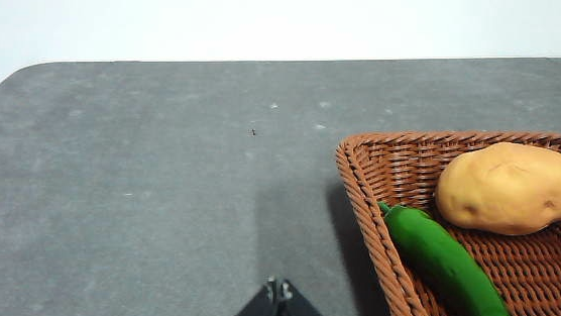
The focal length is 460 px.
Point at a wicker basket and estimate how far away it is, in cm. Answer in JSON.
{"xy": [541, 272], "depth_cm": 29.9}
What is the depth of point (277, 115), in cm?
55.1
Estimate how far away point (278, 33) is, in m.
0.727
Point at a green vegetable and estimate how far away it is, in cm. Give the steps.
Pixel: (438, 257)
Endpoints: (440, 297), (481, 270)
Apparent size = √((481 - 440)² + (297 - 270)²) = 49 px
Actual size ≈ 2.9 cm
Distance = focal length · actual size / apparent size = 460 · 2.9 / 49 = 27.2 cm
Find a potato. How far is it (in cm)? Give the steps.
Pixel: (510, 189)
Endpoints: (501, 233), (515, 144)
Apparent size = √((515 - 501)² + (233 - 144)²) = 90 px
Actual size ≈ 6.4 cm
Distance = focal length · actual size / apparent size = 460 · 6.4 / 90 = 32.7 cm
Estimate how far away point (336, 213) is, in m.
0.377
